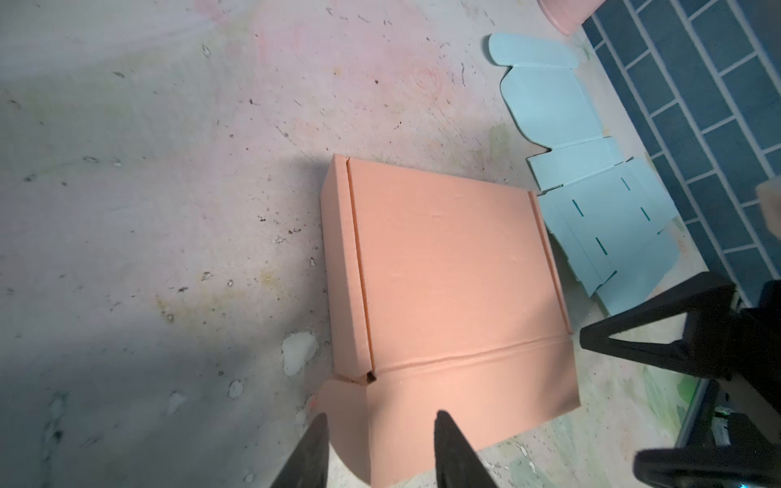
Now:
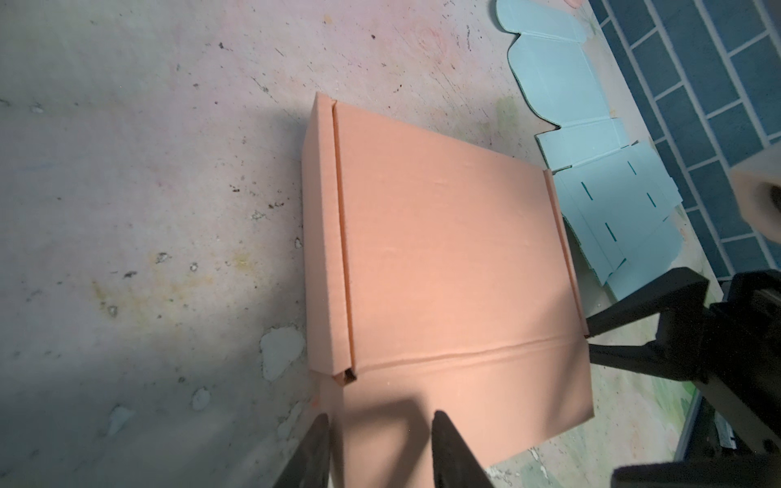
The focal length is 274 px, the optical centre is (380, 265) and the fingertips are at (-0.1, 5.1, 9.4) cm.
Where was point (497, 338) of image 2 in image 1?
[489, 342]
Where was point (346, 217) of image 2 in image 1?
[362, 252]
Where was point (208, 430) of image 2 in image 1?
[241, 414]
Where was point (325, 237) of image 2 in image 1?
[346, 270]
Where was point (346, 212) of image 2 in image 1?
[361, 248]
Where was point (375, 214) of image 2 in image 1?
[384, 248]
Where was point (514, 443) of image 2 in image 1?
[504, 430]
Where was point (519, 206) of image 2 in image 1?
[506, 227]
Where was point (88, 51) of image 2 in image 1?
[152, 115]
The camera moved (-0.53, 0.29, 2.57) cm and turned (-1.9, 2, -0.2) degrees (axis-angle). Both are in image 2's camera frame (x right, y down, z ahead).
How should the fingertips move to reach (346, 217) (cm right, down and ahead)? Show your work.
Same point in image 1: (362, 252)
Lens distortion: small, but non-square pixels can throw off triangulation
Depth by eye ≈ 10.2 cm
Right of the camera = (x − centre x) × depth ÷ focal length = (346 − 380) × 10.2 ÷ 274 = -1.3 cm
Down from the camera = (y − centre y) × depth ÷ focal length = (217 − 265) × 10.2 ÷ 274 = -1.8 cm
Offset = (right, down, depth) − fingertips = (-1.3, -1.8, 10.2) − (-0.1, 5.1, 9.4) = (-1.2, -6.9, 0.8) cm
Would closing now pinch that exact spot? no
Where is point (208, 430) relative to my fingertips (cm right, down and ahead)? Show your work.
Same point in image 1: (241, 414)
Lens distortion: small, but non-square pixels can throw off triangulation
Depth by eye ≈ 10.3 cm
Right of the camera ≈ -6.5 cm
Down from the camera ≈ 5.7 cm
Offset = (right, down, depth) − fingertips = (-6.5, 5.7, 10.3) − (-0.1, 5.1, 9.4) = (-6.4, 0.6, 0.9) cm
Would closing now pinch that exact spot? no
